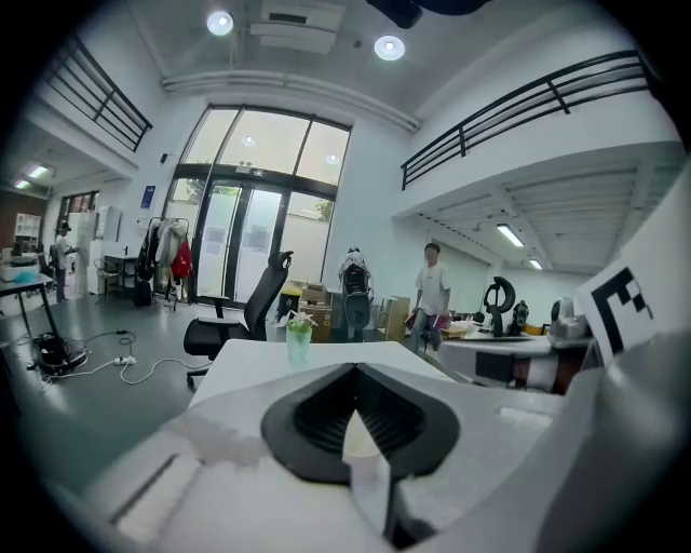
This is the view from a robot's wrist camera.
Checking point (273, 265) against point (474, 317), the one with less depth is point (273, 265).
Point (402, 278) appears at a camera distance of 10.9 feet.
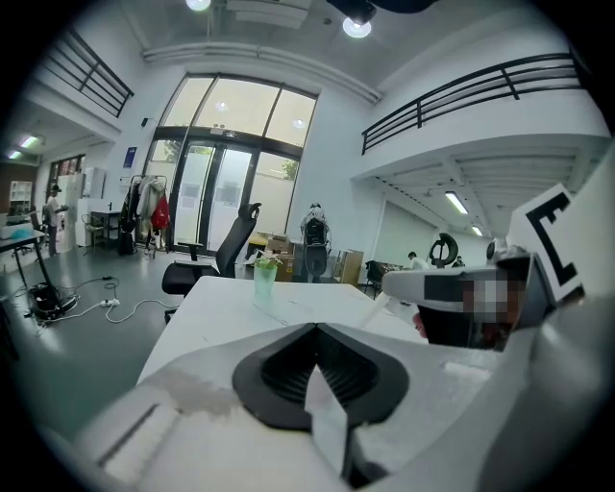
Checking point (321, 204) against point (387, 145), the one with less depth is point (387, 145).
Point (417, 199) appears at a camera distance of 11.4 feet.
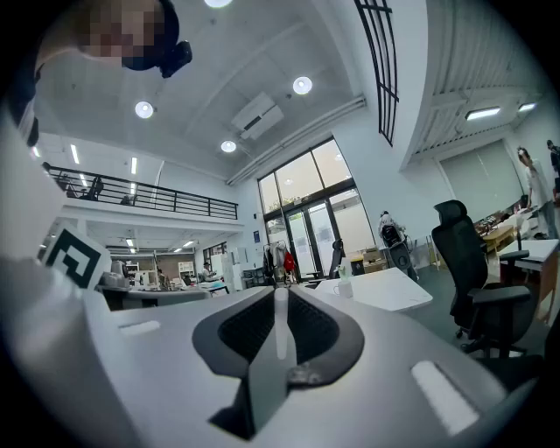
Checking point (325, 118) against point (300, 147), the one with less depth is point (325, 118).
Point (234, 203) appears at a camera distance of 17.9 feet.
